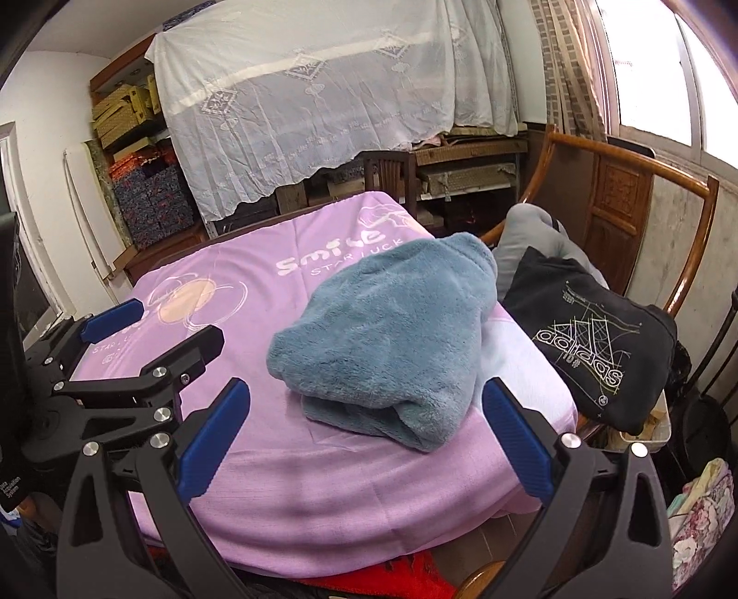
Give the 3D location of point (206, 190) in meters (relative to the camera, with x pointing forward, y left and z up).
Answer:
(1.227, 0.825, 0.574)

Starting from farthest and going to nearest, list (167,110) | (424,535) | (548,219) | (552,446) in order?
(167,110) → (548,219) → (424,535) → (552,446)

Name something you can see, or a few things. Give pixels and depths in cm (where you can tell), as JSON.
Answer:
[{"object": "fluffy blue-grey garment", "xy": [392, 341], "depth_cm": 24.8}, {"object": "wooden chair", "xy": [616, 192]}, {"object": "floral cloth", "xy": [697, 521]}, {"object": "grey garment", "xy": [531, 235], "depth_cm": 53.4}, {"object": "purple-covered table", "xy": [286, 470], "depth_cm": 22.3}, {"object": "black printed sweatshirt", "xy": [595, 341], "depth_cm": 36.3}]

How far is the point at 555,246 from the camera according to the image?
1.706 ft

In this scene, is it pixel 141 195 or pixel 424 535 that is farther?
pixel 141 195

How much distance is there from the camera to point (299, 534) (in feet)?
0.603

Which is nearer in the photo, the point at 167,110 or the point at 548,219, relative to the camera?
the point at 548,219

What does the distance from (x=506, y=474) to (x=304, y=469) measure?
19.0cm

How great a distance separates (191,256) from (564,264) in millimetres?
1018

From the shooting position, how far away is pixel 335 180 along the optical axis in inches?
56.39

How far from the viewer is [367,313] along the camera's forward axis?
0.926ft

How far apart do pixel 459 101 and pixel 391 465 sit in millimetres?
1659

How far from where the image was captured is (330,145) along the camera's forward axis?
1281 mm

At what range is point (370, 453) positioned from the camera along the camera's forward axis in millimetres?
232

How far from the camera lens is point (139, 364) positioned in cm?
38.5

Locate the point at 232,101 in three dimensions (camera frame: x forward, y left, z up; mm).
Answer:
(1011, 643, 972)

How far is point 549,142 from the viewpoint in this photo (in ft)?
2.077

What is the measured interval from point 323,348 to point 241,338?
19.9cm
